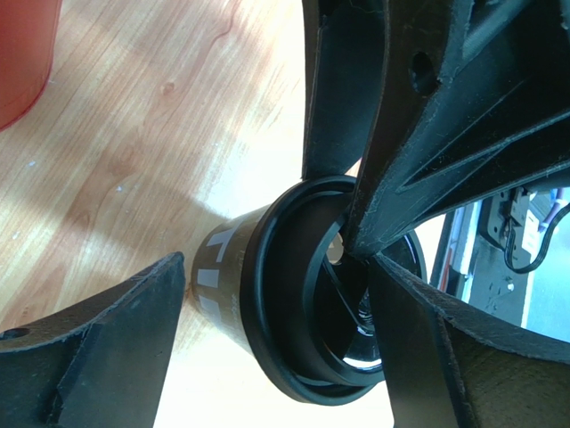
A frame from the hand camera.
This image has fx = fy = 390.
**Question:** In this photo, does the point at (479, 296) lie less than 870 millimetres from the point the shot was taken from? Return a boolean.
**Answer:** true

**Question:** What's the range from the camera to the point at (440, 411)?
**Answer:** 84 millimetres

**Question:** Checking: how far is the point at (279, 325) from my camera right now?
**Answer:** 128 millimetres

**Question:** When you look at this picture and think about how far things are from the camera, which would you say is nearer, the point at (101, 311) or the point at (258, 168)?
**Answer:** the point at (101, 311)

